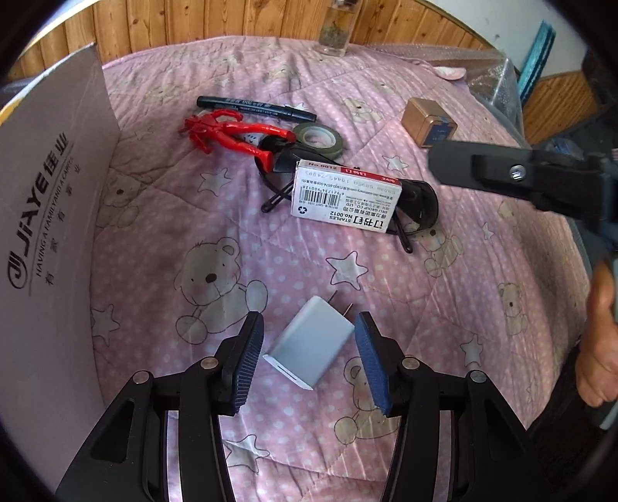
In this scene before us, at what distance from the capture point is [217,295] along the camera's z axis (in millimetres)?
134

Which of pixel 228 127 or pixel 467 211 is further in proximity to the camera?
pixel 467 211

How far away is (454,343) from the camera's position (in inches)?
5.77

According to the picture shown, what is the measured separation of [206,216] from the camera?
0.154m

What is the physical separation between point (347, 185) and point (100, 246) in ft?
0.605

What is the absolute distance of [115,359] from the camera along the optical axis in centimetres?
10.3

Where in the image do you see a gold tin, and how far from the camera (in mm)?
(427, 122), 213 mm

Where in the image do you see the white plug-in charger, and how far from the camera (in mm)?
[309,346], 115 mm

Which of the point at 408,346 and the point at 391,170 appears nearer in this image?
the point at 408,346

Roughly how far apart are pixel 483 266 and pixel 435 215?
0.266 ft

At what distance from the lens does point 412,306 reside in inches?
6.07

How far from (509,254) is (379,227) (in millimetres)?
188

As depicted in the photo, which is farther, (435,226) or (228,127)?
(435,226)

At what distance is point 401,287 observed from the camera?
0.158m

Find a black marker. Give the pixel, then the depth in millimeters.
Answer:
(255, 108), 206 millimeters

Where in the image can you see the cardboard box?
(50, 216)

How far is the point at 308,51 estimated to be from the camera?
13.45 inches

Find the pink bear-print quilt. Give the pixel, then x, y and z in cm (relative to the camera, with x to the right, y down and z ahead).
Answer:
[386,309], at (5.4, 3.6, 15.0)

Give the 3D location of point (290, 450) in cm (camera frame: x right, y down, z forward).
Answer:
(-0.9, 11.0, 10.2)

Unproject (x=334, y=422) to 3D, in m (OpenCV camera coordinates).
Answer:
(0.017, 0.097, 0.114)

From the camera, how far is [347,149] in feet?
0.696

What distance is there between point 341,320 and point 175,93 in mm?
322
